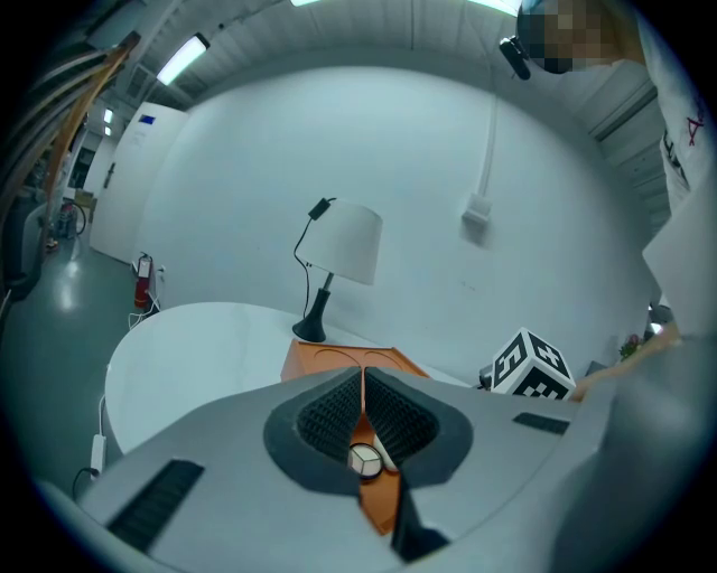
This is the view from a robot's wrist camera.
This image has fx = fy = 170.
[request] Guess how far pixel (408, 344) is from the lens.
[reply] Roughly 56.5 centimetres.
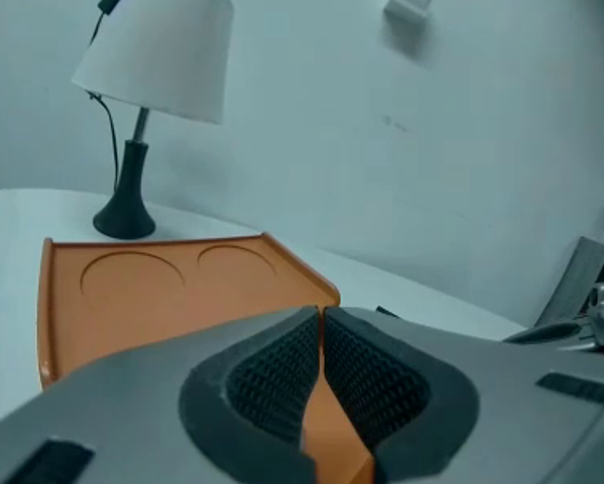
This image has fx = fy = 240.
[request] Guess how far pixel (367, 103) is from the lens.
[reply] Roughly 42.9 centimetres.
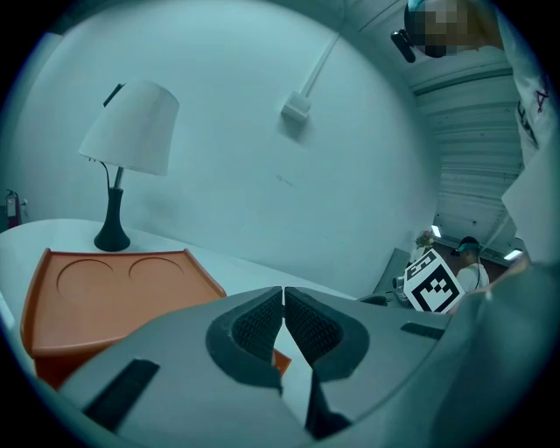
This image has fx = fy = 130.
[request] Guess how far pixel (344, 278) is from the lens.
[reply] Roughly 66.0 centimetres.
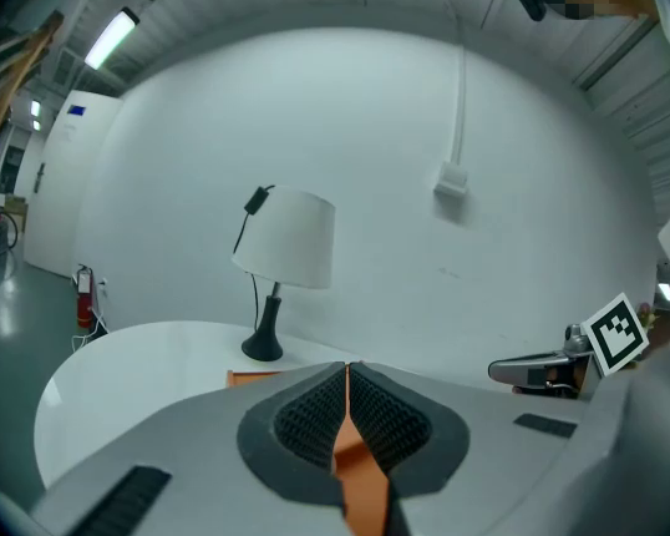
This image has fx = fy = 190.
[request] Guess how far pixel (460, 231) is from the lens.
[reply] Roughly 49.4 centimetres.
